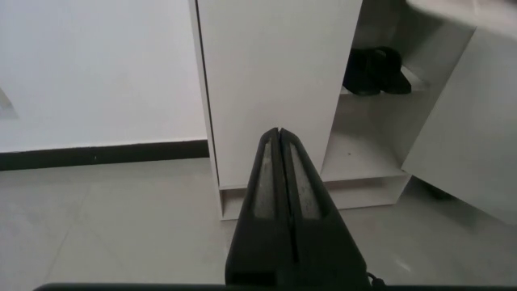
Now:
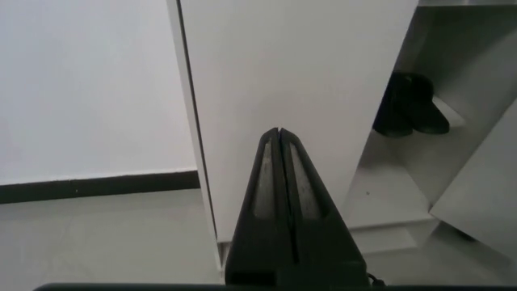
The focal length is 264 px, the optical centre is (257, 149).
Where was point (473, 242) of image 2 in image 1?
[441, 198]
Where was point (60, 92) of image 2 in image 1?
[88, 65]
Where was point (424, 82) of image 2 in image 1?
[392, 55]
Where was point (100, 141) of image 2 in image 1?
[119, 111]
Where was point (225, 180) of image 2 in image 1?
[230, 123]
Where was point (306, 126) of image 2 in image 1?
[292, 77]
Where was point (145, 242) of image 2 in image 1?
[158, 199]
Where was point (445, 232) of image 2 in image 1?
[418, 192]
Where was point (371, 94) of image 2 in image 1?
[339, 51]
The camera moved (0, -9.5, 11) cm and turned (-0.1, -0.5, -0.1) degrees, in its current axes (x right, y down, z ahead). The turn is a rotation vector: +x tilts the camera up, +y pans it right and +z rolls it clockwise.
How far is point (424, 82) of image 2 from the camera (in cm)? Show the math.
Same point in image 1: (392, 55)
Lens distortion: small
Without the rotation = (392, 55) rotated by (0.1, 0.5, 0.1) degrees = (395, 54)
Shift in x = 395 - 424 = -29 px
Pixels from centre = 395 - 257 = 138 px
Depth = (focal length · move right - pixels from centre · move ahead) / shift = (264 · 0 - 138 · 11) / (-29) = (0 - 1518) / (-29) = -1518 / (-29) = 52.3 cm
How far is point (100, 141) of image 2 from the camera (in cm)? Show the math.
Same point in image 1: (119, 111)
Lens distortion: small
Without the rotation = (119, 111) rotated by (0.1, 0.5, 0.1) degrees = (122, 110)
Shift in y = 110 - 141 = -31 px
Pixels from centre = 110 - 149 = -39 px
Depth = (focal length · move down - pixels from centre · move ahead) / shift = (264 · (-9.5) - (-39) · 11) / (-31) = (-2508 - (-429)) / (-31) = -2079 / (-31) = 67.1 cm
